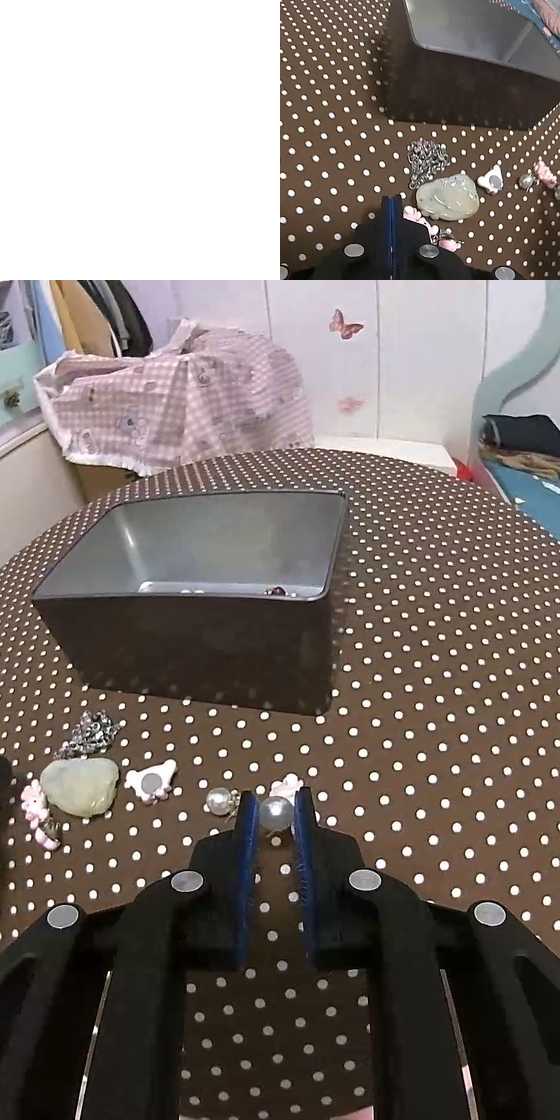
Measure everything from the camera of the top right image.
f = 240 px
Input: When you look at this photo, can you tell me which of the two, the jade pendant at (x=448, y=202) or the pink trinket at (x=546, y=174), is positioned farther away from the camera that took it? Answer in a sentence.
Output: Between the jade pendant at (x=448, y=202) and the pink trinket at (x=546, y=174), the one lying at greater depth is the pink trinket.
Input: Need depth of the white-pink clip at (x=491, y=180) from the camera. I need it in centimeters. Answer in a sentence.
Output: Looking through the camera, the white-pink clip at (x=491, y=180) is about 16.4 centimeters away.
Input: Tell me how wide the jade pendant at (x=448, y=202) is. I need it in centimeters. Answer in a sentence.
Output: Side to side, the width of the jade pendant at (x=448, y=202) is about 2.9 centimeters.
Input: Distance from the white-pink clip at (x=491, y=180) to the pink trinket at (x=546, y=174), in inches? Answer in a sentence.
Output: In the real scene, the pink trinket at (x=546, y=174) and the white-pink clip at (x=491, y=180) are separated by 2.5 inches, point to point.
